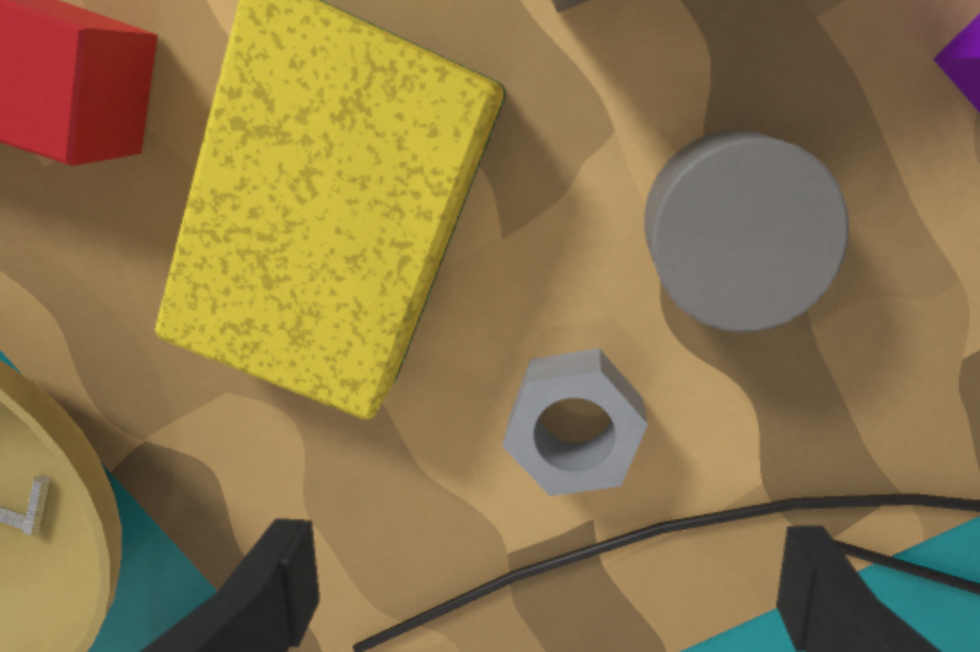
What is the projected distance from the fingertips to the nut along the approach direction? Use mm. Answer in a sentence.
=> Ignoring sideways offset, the nut is ahead of the fingertips along the gripper's axis by 73mm.
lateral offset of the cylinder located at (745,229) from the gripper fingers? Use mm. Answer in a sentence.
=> The horizontal offset in the image from the tool tip to the cylinder located at (745,229) is 50mm right.
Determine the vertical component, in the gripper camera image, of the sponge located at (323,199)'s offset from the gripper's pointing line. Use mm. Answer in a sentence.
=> In the gripper's own frame, the sponge located at (323,199)'s up/down displacement from the approach line is 73mm up.
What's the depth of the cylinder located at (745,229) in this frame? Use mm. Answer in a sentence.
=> The camera's distance to the cylinder located at (745,229) comes out to 197mm.
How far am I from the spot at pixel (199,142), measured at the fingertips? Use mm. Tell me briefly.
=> Distance from the fingertips to the spot at pixel (199,142): 158mm.
